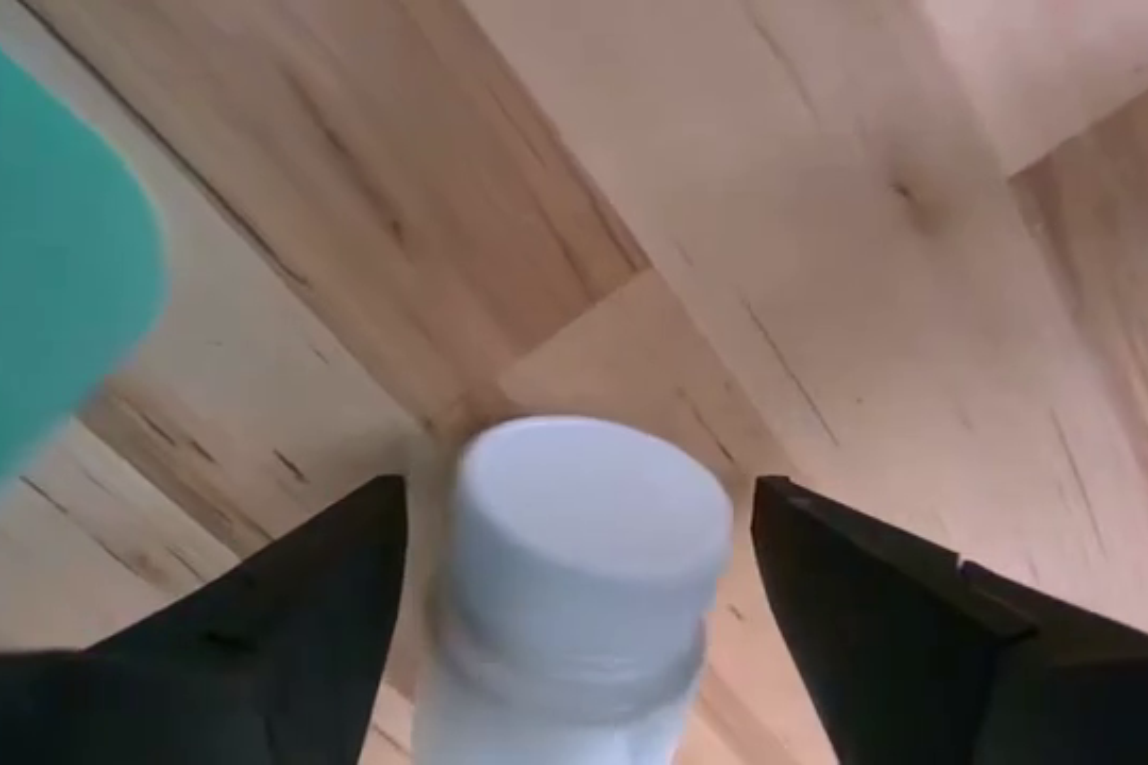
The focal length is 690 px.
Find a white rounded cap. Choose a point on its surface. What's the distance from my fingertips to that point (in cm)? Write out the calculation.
Where the fingertips would meet: at (593, 502), depth ≈ 10.9 cm
White rounded cap: at (589, 555), depth ≈ 9.7 cm
Ahead = object depth - fingertip depth = 9.7 - 10.9 = -1.2 cm
Right of the fingertips ≈ -0.2 cm
Down from the fingertips ≈ 0.6 cm
Total distance = sqrt(ahead^2 + right^2 + down^2) = sqrt((-1.2)^2 + (-0.2)^2 + 0.6^2) = 1.4 cm
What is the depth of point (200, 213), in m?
0.097
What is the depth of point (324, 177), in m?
0.095
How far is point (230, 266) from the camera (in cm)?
10.1
